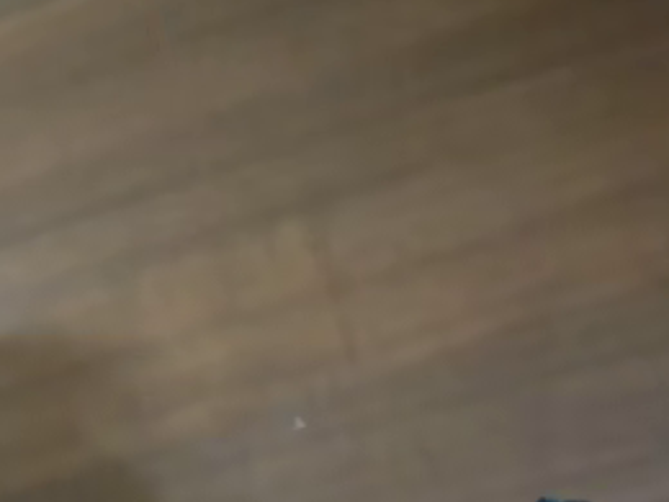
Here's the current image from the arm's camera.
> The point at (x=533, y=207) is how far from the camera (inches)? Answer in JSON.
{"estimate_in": 17}
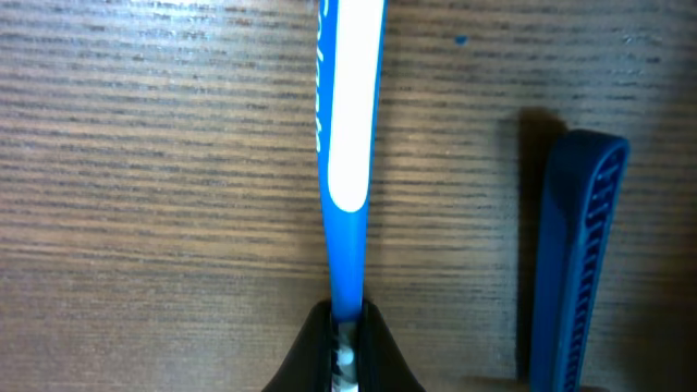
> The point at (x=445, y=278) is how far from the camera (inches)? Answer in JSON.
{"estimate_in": 4}
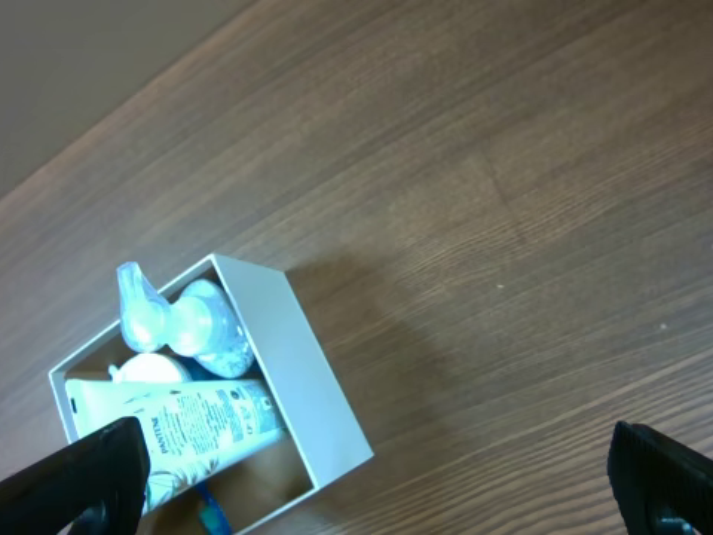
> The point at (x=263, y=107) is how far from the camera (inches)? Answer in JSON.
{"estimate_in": 20}
